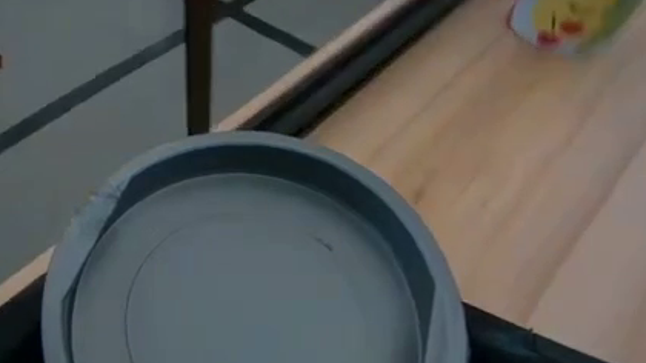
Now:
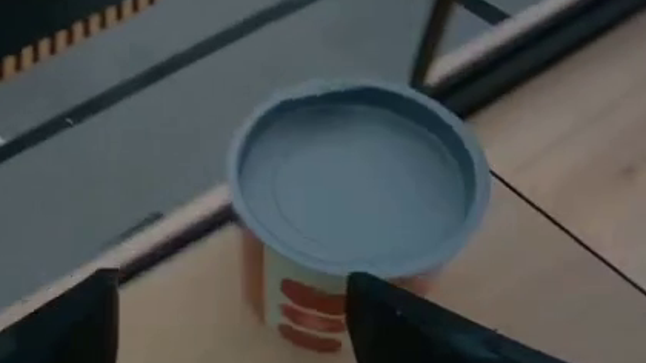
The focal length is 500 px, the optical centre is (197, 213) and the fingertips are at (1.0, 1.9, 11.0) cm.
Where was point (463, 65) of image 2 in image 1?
[278, 96]
